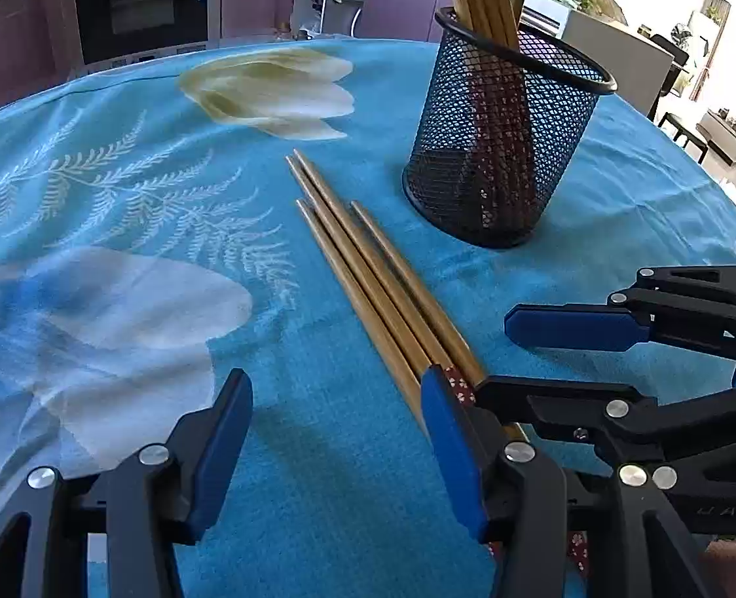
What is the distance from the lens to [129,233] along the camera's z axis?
0.16m

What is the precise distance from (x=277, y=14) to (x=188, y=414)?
8.180ft

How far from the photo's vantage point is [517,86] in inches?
5.19

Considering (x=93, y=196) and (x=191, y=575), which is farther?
(x=93, y=196)

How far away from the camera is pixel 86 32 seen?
140.1cm

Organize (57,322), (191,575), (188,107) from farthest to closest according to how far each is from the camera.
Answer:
(188,107)
(57,322)
(191,575)

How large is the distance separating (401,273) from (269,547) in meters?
0.12

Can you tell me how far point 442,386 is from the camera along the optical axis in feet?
0.36

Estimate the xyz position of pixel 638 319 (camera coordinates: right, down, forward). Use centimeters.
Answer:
(10.5, 1.0, 13.1)

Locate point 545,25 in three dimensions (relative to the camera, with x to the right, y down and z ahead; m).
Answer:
(0.367, -0.528, 0.607)

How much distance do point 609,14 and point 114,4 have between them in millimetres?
2742

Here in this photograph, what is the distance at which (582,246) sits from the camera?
0.686ft

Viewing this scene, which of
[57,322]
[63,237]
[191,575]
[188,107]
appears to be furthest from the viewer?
[188,107]

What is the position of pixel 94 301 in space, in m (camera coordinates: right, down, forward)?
(-0.107, 0.003, 0.133)

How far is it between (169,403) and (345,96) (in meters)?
0.23

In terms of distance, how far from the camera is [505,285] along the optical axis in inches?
7.08

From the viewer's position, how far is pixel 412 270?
17.2cm

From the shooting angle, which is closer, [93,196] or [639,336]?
[639,336]

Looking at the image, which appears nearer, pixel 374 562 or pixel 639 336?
pixel 374 562

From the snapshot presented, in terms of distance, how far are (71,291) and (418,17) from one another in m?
1.16

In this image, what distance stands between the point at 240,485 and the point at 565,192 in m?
0.25

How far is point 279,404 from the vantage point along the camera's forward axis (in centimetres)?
12.8

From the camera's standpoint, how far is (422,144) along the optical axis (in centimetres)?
18.8
